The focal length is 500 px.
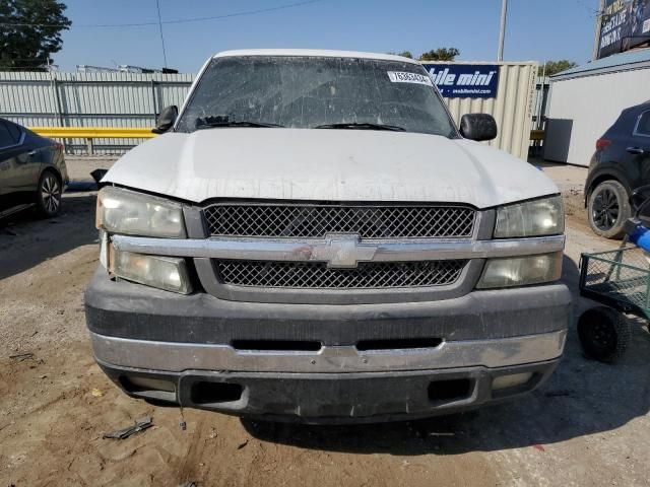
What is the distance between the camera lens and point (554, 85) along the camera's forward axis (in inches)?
689

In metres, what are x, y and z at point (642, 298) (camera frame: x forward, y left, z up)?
(3.50, -2.24, -0.39)

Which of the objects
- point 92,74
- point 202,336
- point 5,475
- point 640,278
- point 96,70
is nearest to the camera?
point 202,336

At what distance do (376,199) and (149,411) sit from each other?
1.87 m

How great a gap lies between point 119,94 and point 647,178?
1685cm

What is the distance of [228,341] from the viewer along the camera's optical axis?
196 centimetres

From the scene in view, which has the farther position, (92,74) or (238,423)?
(92,74)

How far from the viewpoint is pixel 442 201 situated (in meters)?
2.06

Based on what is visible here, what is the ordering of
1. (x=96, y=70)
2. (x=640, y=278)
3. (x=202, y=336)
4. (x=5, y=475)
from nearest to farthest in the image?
(x=202, y=336) < (x=5, y=475) < (x=640, y=278) < (x=96, y=70)

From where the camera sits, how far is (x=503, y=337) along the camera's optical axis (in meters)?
2.08

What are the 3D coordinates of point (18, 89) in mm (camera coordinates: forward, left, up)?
(17859, 11020, 5537)

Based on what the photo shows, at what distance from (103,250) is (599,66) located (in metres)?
16.6

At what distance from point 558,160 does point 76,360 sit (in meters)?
16.5

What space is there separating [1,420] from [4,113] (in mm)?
19036

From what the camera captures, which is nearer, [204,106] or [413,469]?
[413,469]

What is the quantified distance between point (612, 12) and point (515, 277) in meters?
25.2

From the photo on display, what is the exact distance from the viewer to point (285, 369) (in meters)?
1.98

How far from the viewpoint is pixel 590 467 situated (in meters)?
2.46

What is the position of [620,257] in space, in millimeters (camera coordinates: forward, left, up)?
(3855, -2292, -107)

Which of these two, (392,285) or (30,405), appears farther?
(30,405)

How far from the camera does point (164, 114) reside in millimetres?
3760

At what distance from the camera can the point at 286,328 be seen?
76.7 inches

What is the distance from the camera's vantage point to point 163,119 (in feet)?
12.2
